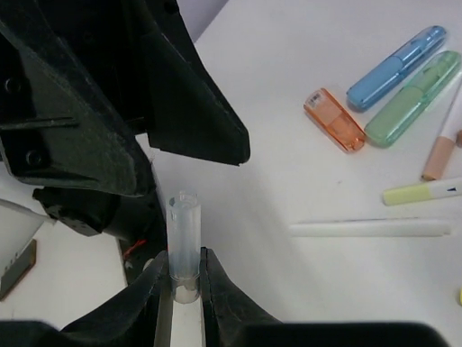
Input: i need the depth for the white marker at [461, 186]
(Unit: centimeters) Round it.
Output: Roughly 23 centimeters
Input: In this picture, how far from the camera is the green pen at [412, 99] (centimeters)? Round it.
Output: Roughly 28 centimeters
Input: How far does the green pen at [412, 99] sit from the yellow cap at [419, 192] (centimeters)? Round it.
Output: Roughly 8 centimeters
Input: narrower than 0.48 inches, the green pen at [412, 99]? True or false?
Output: False
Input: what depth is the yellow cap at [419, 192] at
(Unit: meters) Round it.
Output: Roughly 0.25 meters
